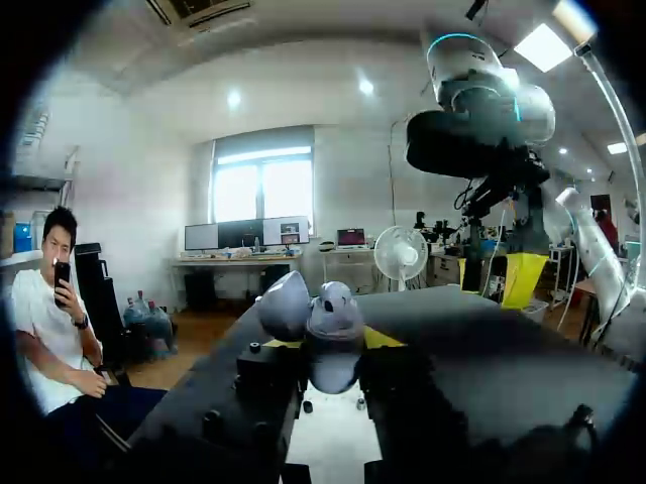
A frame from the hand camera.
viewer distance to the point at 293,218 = 8 ft
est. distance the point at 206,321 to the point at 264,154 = 8 ft
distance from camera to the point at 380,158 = 9 ft
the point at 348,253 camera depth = 8 ft
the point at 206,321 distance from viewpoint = 7 ft
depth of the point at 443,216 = 9 ft
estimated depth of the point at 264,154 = 9 ft
